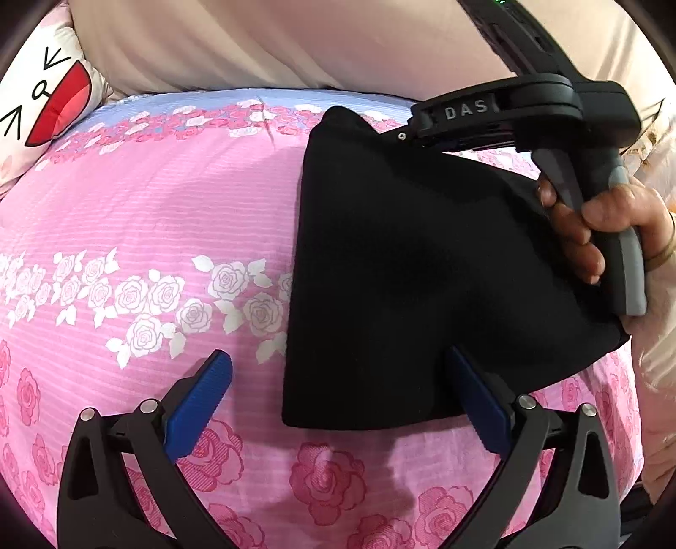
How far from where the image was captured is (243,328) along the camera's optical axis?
0.116 meters

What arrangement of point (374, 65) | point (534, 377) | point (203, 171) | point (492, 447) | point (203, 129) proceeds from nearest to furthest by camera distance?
point (492, 447) < point (534, 377) < point (203, 171) < point (203, 129) < point (374, 65)

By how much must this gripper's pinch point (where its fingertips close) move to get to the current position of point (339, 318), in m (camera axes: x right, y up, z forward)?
(0.001, 0.015, -0.015)

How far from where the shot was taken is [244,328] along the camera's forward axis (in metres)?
0.116

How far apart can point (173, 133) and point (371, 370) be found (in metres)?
0.312

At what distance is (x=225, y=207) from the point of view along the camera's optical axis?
0.162 metres

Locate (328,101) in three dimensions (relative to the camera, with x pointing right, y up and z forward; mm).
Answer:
(-12, 258, 327)

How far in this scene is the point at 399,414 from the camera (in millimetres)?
99

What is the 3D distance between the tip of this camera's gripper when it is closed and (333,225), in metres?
0.061

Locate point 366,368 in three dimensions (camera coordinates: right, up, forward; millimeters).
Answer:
(13, -40, 107)

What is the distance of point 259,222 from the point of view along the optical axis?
0.158 m

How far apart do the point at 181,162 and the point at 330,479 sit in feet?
0.836

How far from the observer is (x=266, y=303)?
0.126 metres

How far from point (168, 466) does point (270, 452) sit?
0.054 m

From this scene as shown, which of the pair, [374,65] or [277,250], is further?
[374,65]

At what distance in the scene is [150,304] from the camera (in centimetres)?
11.1

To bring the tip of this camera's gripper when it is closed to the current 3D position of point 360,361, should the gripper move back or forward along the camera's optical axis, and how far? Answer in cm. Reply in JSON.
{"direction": "back", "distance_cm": 2.3}

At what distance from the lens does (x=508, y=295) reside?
13.4 centimetres

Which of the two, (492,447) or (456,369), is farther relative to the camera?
(456,369)

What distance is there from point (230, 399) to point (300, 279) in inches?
2.55

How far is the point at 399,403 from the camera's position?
0.332ft

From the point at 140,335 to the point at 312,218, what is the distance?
11.2cm

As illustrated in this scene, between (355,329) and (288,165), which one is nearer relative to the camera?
(355,329)

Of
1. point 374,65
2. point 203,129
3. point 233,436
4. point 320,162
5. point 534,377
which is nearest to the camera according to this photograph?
point 233,436

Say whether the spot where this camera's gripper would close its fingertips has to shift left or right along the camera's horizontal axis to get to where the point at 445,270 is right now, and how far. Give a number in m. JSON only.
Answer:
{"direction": "right", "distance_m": 0.061}

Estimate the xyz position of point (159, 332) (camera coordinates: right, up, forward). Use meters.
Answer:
(-0.087, -0.029, 0.104)

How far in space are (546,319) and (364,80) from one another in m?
0.404
